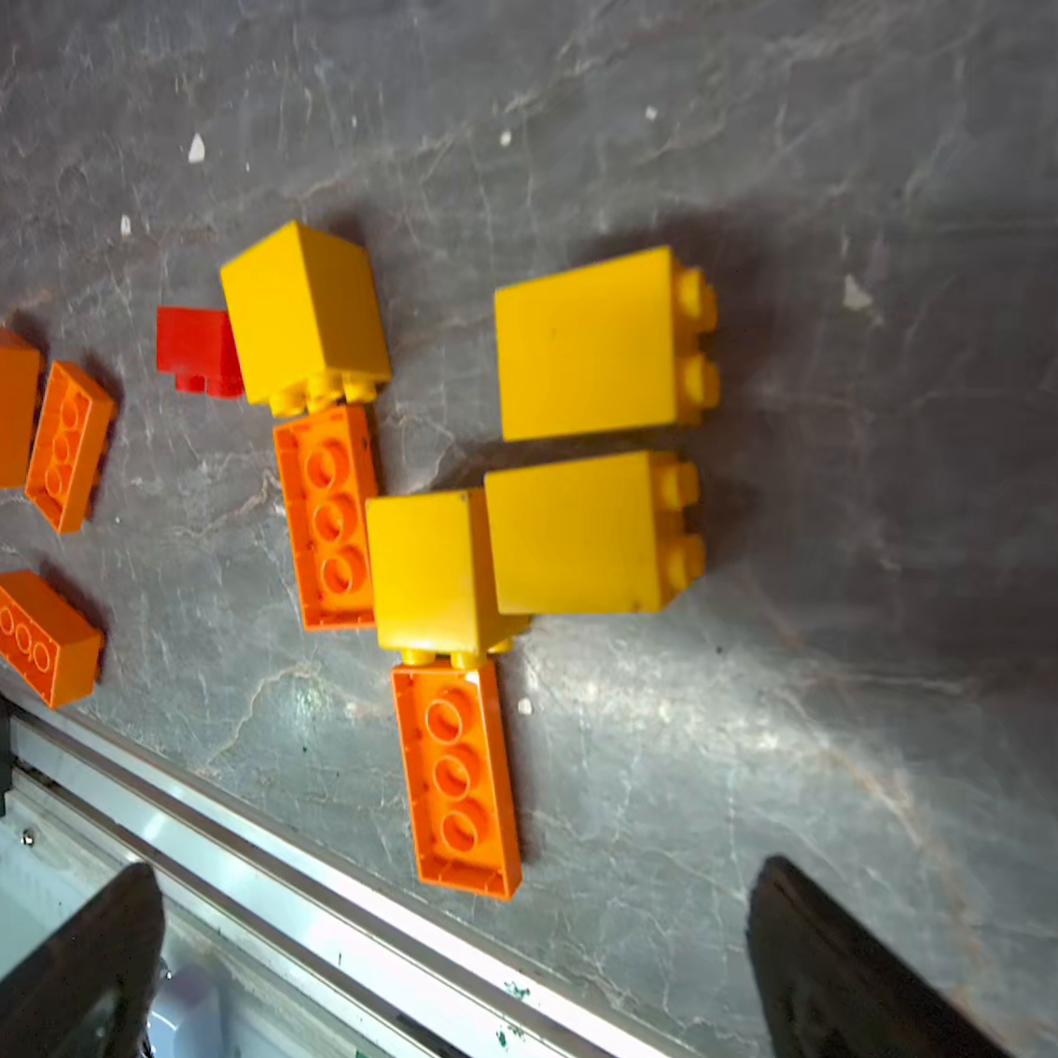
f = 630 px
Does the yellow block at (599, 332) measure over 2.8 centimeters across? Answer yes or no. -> yes
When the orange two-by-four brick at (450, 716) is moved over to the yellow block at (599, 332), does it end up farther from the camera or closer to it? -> closer
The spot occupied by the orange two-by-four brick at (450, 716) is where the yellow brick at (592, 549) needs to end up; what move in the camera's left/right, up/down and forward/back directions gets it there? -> 3.1 centimeters to the left, 4.8 centimeters down, 5.4 centimeters forward
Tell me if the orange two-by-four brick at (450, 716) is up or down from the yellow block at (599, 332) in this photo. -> down
